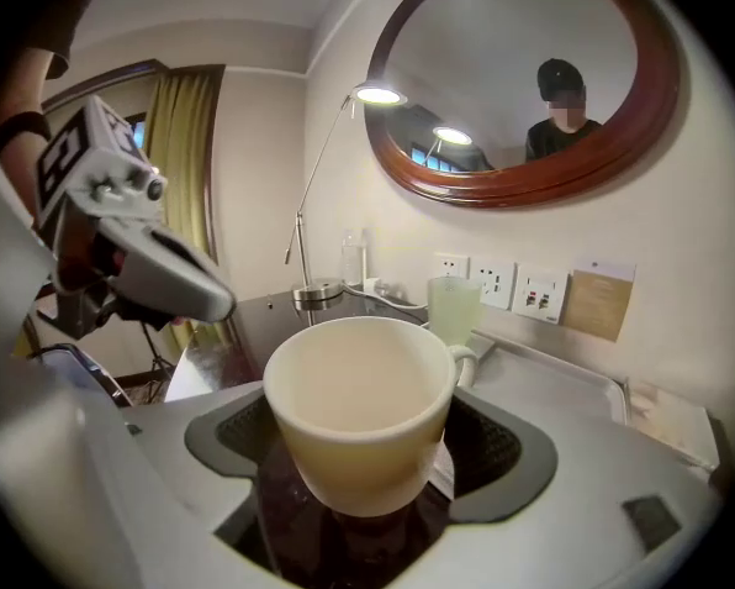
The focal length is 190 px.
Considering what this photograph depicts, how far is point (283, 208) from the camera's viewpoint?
1045mm

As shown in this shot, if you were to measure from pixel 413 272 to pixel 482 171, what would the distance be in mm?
294

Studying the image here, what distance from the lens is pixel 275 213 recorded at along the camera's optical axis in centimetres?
102.8

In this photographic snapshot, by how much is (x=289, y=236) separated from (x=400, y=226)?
0.868m

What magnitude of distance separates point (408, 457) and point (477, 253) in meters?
0.379

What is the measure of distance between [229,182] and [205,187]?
0.482ft

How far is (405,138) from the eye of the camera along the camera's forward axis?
405 mm

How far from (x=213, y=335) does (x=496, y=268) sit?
2.077 feet

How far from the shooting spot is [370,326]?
0.369ft

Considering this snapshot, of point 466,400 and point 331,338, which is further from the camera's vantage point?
point 331,338

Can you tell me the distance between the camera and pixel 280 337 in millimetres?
358

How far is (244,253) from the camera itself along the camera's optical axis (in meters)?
0.986

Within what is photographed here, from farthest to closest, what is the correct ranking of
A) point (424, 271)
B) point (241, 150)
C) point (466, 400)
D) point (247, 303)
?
1. point (241, 150)
2. point (247, 303)
3. point (424, 271)
4. point (466, 400)

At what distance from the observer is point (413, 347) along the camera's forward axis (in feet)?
0.346

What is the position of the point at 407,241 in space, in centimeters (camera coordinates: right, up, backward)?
(11.2, 14.7, -49.8)

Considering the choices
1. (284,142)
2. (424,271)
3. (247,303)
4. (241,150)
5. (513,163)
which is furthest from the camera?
(284,142)

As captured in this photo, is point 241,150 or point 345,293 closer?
point 345,293

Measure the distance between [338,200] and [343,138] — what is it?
0.903ft

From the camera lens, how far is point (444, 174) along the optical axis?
34.1 centimetres

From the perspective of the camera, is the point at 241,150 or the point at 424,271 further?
the point at 241,150

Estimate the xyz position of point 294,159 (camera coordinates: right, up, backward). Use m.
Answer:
(-0.473, 0.872, -0.992)

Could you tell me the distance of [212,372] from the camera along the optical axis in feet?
0.803

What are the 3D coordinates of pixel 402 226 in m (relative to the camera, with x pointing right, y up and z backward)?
(0.100, 0.192, -0.502)
